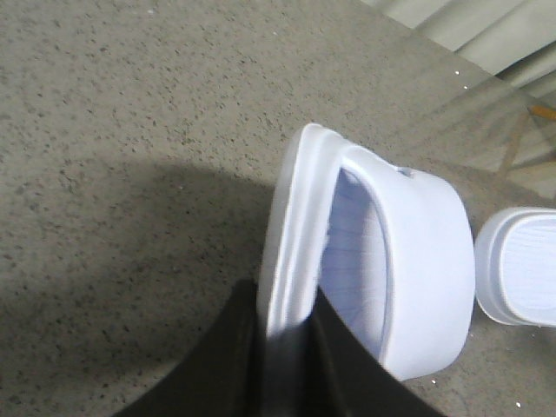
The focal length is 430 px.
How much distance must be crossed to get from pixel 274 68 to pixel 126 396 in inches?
10.29

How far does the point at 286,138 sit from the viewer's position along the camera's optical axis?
331 millimetres

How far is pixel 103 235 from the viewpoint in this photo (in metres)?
0.21

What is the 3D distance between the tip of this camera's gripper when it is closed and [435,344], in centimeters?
6.4

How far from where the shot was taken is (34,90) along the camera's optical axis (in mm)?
215

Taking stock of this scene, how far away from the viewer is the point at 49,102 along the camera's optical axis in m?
0.22

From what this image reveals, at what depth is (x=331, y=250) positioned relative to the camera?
0.17m

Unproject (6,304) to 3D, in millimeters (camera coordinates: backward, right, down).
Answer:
(-173, -109, 45)

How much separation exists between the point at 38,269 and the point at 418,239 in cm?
15.7

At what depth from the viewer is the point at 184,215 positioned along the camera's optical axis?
24.4 centimetres

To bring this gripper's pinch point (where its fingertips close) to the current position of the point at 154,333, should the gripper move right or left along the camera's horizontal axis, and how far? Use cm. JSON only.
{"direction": "left", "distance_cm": 6.0}

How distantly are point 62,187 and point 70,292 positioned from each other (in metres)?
0.05

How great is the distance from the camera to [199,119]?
28.0 centimetres

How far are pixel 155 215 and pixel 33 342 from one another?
0.08 meters

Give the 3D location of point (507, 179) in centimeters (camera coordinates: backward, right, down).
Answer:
(-64.4, 34.2, -1.8)

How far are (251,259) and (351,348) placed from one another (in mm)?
185

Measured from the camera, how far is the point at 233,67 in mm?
322

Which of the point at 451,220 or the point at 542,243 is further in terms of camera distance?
the point at 542,243

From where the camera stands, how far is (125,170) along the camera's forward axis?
230 millimetres

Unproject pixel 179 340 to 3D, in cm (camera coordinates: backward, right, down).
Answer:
(-21.5, -5.0, 7.4)

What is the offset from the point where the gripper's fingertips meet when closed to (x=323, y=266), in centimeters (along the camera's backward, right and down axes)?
(-3.2, 1.6, -0.7)

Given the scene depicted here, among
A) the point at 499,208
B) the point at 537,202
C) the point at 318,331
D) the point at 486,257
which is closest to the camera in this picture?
the point at 318,331

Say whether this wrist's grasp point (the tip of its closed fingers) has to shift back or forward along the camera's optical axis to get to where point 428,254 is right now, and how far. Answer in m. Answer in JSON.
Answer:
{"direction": "forward", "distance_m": 0.026}

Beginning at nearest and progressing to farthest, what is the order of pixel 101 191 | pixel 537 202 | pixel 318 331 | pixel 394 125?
pixel 318 331
pixel 101 191
pixel 394 125
pixel 537 202

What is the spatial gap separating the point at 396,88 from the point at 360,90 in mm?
82

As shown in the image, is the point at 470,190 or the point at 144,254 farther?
the point at 470,190

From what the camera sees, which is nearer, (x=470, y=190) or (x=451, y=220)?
(x=451, y=220)
